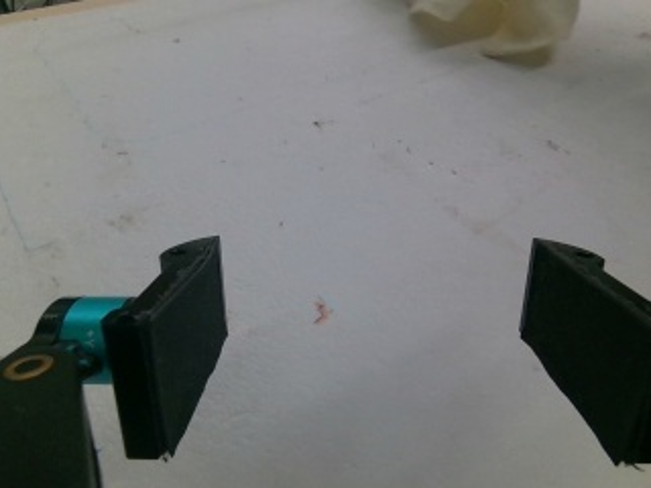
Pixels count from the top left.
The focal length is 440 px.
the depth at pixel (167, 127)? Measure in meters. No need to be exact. 0.27 m
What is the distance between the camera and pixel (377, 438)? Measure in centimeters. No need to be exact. 15 cm
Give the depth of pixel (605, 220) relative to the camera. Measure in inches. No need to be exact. 9 in
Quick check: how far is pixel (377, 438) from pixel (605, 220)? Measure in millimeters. 171 mm
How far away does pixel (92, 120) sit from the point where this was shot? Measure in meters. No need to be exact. 0.27 m
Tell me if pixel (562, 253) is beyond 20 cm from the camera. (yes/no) no
